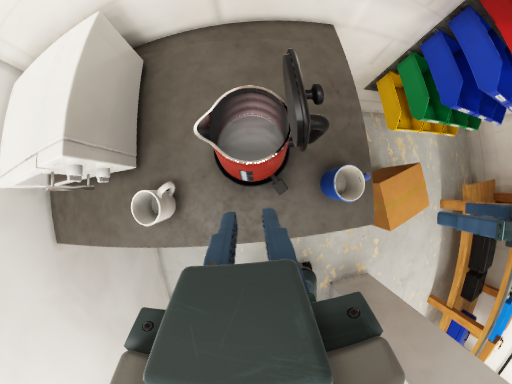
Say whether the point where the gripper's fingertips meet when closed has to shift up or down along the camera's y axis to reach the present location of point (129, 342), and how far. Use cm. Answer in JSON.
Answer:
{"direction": "down", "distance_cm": 2.5}

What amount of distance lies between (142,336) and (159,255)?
1600mm

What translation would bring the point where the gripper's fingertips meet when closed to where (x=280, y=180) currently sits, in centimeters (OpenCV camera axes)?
(6.0, -4.9, 26.6)

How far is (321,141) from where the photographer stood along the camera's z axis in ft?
1.548

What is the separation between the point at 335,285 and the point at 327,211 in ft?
3.847

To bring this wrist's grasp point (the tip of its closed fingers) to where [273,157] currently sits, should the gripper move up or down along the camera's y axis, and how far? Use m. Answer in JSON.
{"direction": "up", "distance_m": 0.072}

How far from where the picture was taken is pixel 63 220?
0.471m

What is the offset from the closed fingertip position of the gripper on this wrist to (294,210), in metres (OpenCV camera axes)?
(0.101, 0.023, 0.309)

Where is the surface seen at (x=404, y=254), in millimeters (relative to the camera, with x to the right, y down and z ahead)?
(1405, 592, 1400)

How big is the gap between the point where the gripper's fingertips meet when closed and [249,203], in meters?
0.308

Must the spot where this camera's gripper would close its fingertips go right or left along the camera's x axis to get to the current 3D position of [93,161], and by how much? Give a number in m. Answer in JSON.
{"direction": "left", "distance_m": 0.318}

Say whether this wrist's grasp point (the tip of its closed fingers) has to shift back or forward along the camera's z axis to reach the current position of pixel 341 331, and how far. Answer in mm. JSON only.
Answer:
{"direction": "back", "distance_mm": 125}

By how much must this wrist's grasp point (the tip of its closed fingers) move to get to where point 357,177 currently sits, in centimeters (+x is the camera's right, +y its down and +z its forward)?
(23.8, -5.6, 23.6)

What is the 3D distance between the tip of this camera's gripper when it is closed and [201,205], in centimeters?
33.4

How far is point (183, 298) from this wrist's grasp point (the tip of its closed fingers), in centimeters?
13.1

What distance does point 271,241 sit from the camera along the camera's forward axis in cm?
11.4

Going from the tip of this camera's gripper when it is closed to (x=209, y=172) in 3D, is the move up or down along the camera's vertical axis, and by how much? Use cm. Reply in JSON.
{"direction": "up", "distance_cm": 7.1}

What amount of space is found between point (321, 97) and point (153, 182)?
458 mm

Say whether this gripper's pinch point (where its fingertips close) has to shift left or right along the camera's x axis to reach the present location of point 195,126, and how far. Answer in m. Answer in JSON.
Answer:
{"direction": "left", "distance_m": 0.081}

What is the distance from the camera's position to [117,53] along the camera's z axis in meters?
0.312
